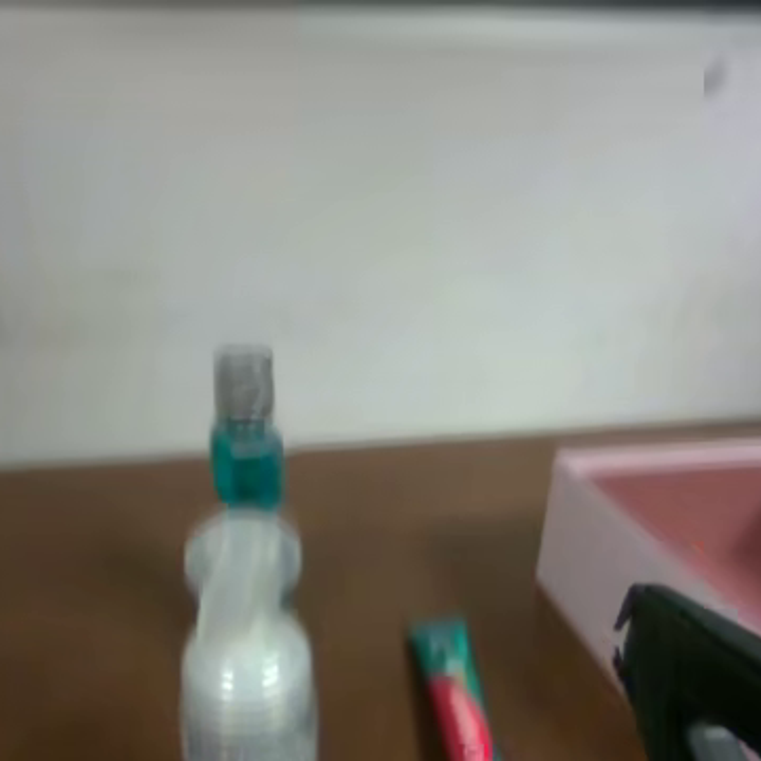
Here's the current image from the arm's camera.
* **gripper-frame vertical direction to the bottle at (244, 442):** down
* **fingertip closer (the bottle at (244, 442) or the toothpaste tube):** bottle
